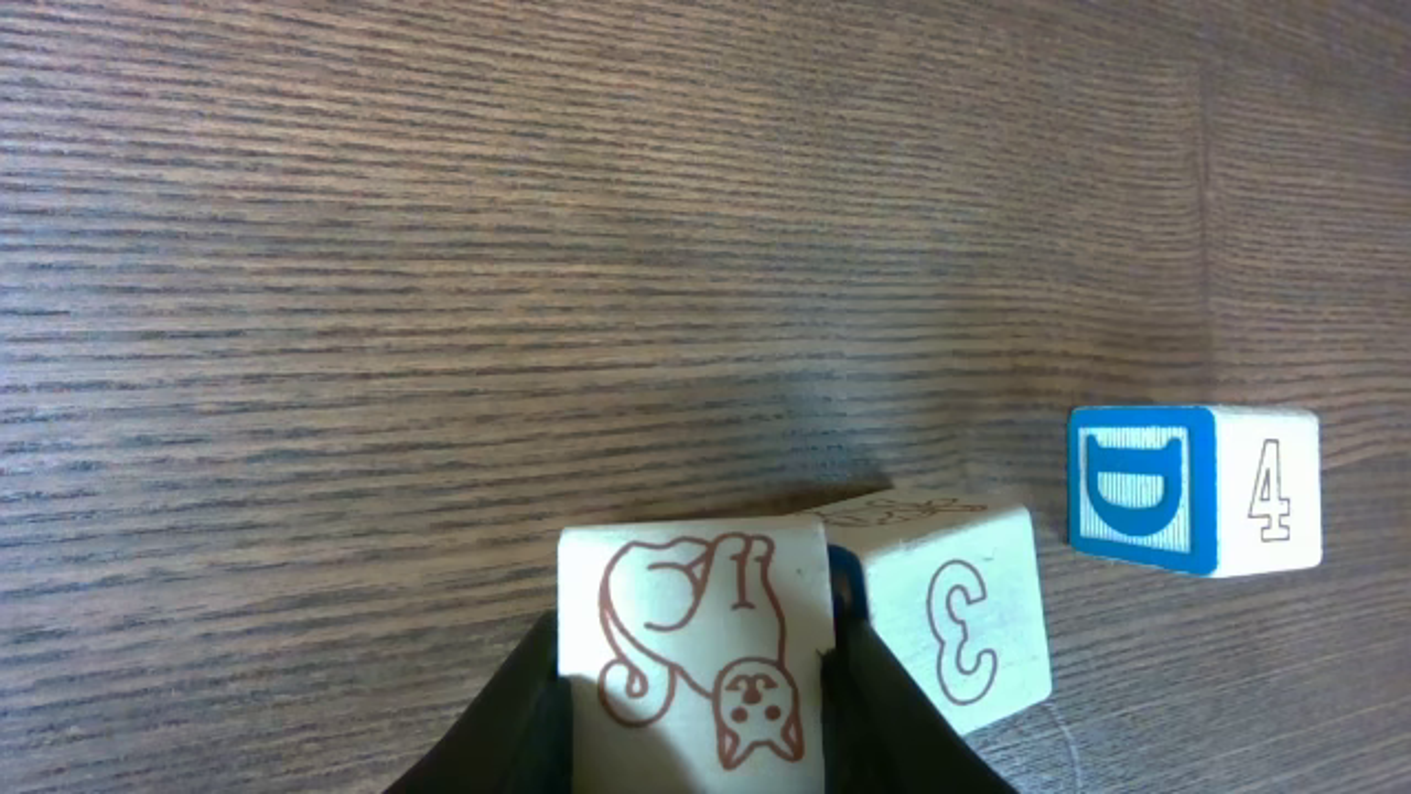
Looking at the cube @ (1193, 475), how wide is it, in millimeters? 29 millimeters
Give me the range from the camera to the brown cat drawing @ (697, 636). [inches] 3.2 inches
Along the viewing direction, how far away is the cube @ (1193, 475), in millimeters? 124 millimeters
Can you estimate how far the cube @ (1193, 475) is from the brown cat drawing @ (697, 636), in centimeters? 9.7 centimeters
